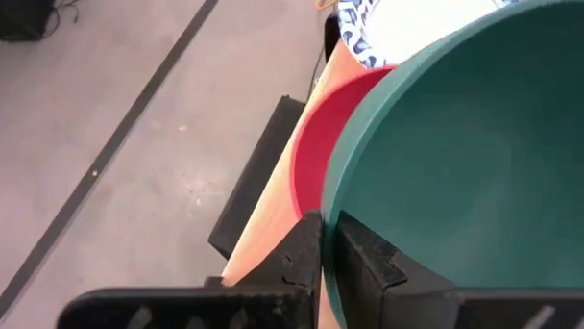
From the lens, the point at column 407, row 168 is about 0.130m away.
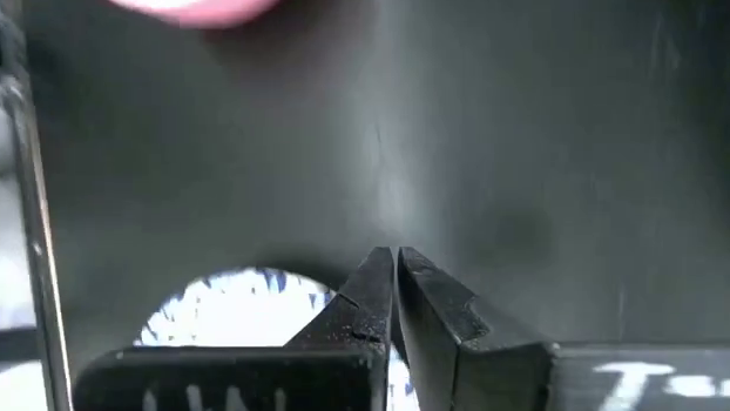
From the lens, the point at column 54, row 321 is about 0.297m away.
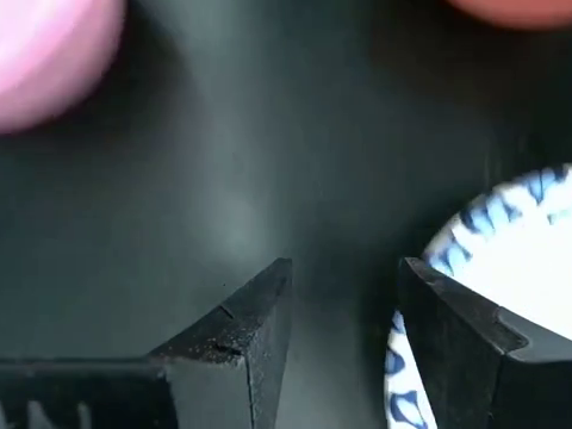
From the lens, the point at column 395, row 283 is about 0.198m away.
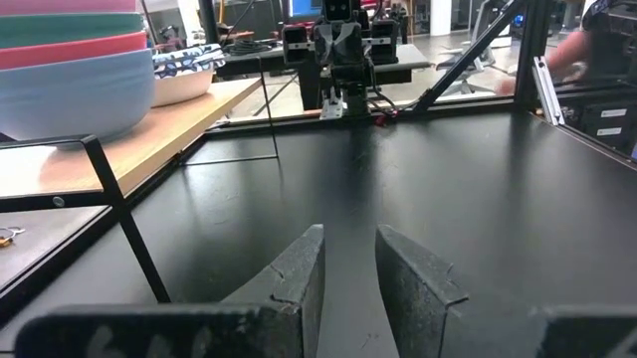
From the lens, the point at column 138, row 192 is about 0.556m away.
